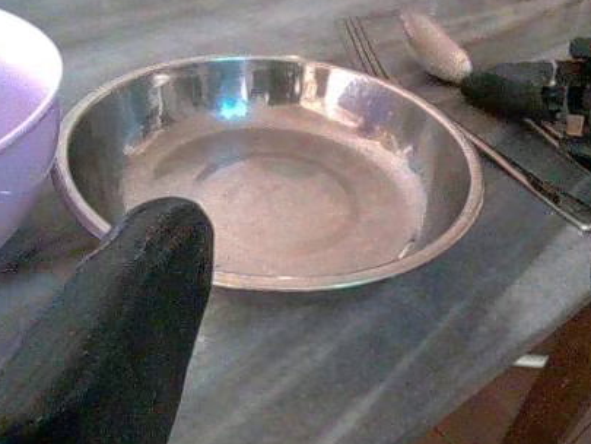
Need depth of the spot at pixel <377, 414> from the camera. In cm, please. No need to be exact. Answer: 17 cm
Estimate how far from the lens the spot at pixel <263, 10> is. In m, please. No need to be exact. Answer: 0.42 m
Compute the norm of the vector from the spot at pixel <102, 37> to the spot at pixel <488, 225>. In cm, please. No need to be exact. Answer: 25 cm
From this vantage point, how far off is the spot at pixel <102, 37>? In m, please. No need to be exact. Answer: 0.35 m
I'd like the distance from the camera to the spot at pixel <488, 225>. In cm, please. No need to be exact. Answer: 25 cm
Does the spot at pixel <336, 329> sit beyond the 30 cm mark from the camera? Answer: nope
